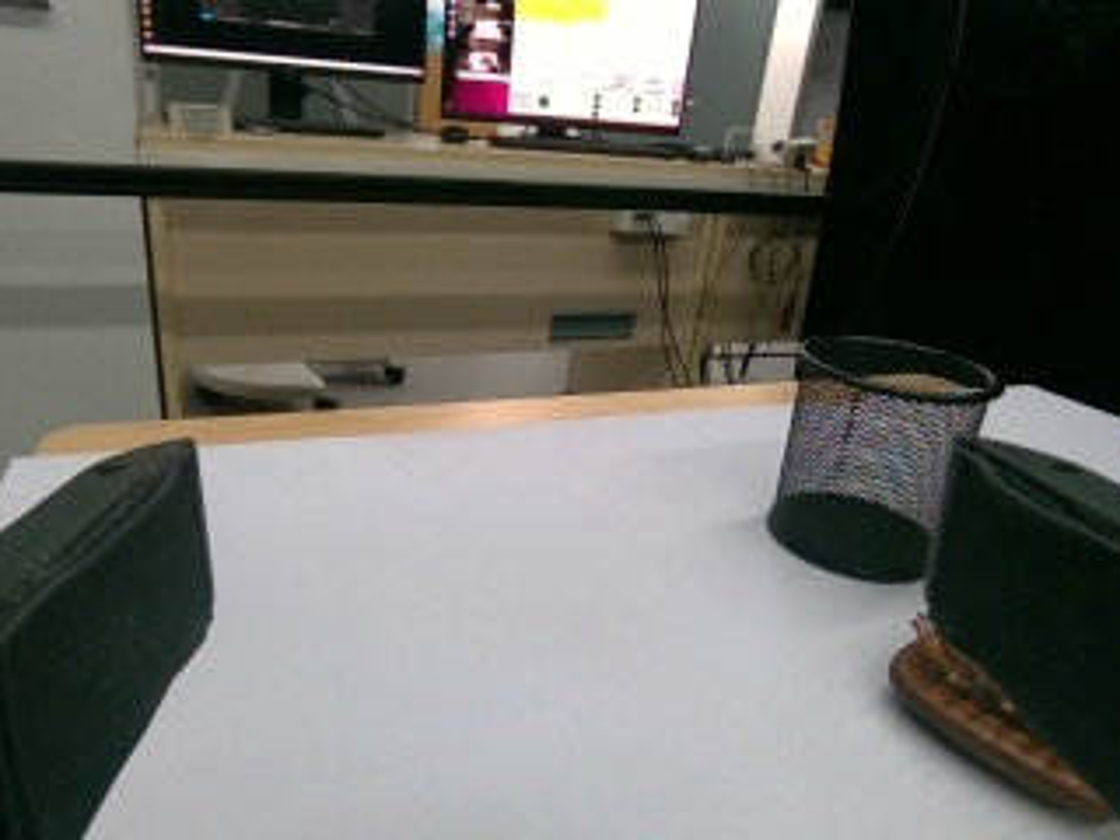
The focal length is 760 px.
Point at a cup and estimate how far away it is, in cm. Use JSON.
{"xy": [894, 397], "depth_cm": 32.9}
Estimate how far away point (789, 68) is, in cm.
473.5
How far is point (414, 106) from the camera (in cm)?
186.5
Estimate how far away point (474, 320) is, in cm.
162.0
